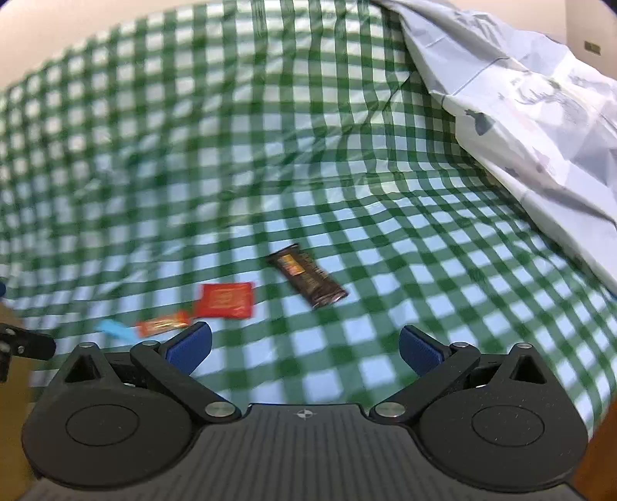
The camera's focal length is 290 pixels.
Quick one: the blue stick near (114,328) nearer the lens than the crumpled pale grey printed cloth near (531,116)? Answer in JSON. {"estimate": true}
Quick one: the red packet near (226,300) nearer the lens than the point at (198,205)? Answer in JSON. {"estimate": true}
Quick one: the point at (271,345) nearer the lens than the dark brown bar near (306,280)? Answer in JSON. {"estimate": true}
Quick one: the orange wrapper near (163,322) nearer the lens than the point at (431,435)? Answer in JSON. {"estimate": false}
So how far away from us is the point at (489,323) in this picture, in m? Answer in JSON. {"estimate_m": 0.304}
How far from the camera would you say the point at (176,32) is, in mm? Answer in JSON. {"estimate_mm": 383}
